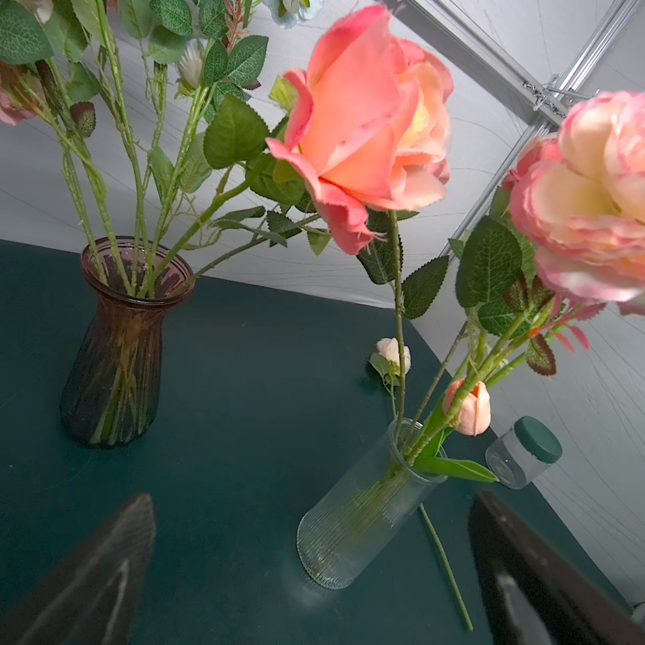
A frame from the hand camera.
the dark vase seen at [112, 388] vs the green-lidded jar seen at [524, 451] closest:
dark vase
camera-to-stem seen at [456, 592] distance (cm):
48
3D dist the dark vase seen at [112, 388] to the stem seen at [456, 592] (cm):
50
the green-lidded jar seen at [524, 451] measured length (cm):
13
